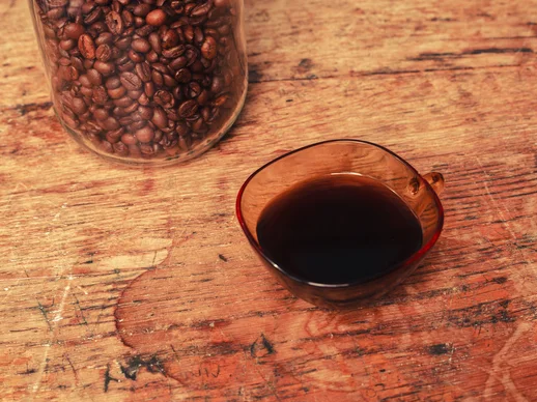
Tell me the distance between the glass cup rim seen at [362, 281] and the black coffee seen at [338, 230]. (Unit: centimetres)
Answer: 4.2 cm
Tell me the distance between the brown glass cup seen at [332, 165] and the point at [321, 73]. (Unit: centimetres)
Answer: 11.5 cm
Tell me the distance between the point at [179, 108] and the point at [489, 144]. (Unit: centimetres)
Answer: 16.3 cm
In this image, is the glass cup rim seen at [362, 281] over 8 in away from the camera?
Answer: yep
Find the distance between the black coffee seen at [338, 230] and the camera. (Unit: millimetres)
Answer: 457 mm
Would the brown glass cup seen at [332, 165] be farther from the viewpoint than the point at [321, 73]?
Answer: nope
